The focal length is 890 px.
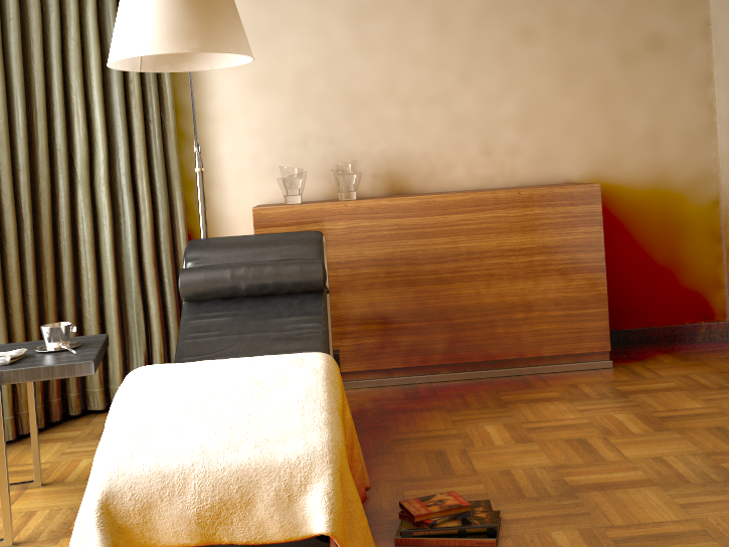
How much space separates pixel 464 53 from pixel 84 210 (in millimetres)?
2063

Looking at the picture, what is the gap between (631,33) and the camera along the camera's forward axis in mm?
4602

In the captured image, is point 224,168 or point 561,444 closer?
point 561,444

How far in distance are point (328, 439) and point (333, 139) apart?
8.56 feet

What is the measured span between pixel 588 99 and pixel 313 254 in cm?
192

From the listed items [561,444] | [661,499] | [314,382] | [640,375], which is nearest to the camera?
[314,382]

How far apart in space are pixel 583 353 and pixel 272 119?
1.96 metres

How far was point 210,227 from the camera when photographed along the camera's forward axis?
15.2ft

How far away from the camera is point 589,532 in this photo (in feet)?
8.26

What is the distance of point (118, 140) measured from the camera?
13.6 feet

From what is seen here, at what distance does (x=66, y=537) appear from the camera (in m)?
2.76

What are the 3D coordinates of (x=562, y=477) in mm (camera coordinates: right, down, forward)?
(644, 657, 2950)

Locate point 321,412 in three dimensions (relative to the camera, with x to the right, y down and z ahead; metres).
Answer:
(-0.11, 0.36, 2.33)

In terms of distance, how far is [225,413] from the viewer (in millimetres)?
2344

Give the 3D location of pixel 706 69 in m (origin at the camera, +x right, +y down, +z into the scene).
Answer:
(1.82, -1.08, 4.64)

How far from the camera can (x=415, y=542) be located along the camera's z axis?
2.51 metres

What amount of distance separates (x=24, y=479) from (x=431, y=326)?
1.90 meters

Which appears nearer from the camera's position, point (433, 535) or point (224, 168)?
point (433, 535)

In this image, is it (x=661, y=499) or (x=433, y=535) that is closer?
(x=433, y=535)

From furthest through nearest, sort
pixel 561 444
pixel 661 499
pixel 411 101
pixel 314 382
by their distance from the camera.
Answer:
pixel 411 101, pixel 561 444, pixel 661 499, pixel 314 382

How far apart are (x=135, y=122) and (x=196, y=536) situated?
2.54 m

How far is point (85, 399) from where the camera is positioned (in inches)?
165

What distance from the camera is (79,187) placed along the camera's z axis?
13.3 feet
